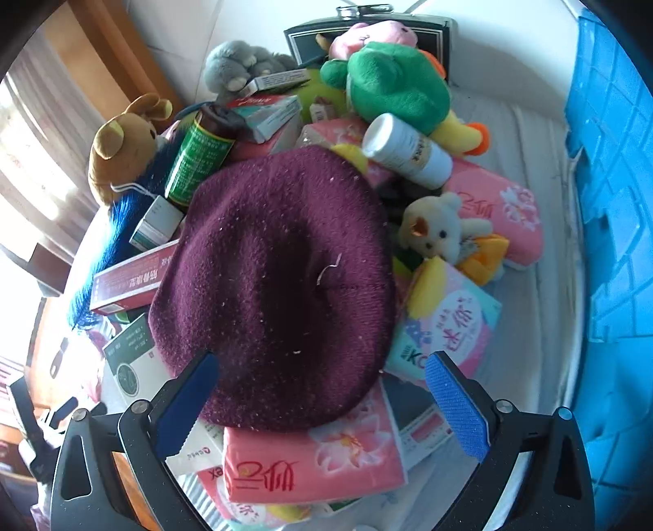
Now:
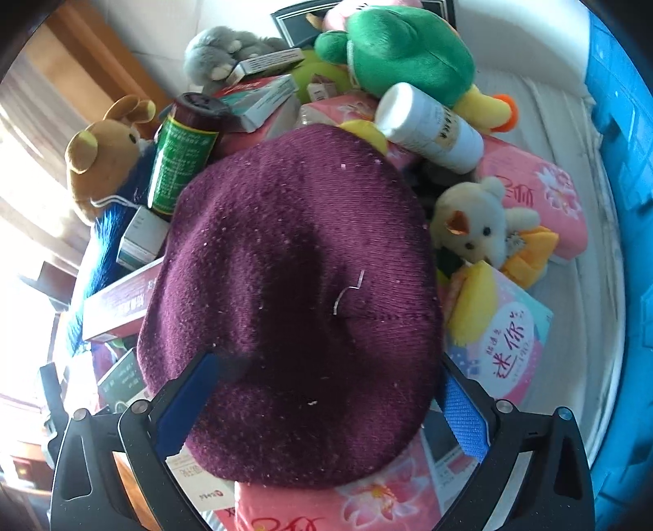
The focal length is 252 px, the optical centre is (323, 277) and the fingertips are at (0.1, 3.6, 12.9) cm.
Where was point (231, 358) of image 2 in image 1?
[236, 315]
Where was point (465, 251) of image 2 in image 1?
[425, 250]
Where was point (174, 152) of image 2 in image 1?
[195, 153]
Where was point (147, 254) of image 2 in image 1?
[161, 236]
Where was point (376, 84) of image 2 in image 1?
[368, 111]
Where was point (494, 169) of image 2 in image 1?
[459, 186]
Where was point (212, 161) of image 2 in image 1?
[226, 164]
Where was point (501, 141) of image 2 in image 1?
[471, 163]
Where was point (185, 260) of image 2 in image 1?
[202, 240]
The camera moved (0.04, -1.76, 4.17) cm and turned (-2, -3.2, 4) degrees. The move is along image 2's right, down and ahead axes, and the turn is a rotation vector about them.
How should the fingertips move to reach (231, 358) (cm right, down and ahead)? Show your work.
Match in image 1: (236, 315)
Lens distortion: too large to triangulate
Depth ≈ 11.3 cm
Right of the camera ≈ -4.5 cm
Down from the camera ≈ 4.0 cm
Offset = (right, down, depth) − fingertips = (-4.5, 4.0, 11.3) − (0.1, 3.6, 12.9) = (-4.6, 0.4, -1.6) cm
Is that point where the fingertips would close? maybe
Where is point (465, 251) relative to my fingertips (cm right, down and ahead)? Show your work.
Match in image 1: (425, 250)
Lens distortion: too large to triangulate
Depth ≈ 13.9 cm
Right of the camera ≈ 8.9 cm
Down from the camera ≈ -1.6 cm
Offset = (right, down, depth) − fingertips = (8.9, -1.6, 13.9) − (0.1, 3.6, 12.9) = (8.8, -5.2, 1.0) cm
Is that point where the fingertips would close? no
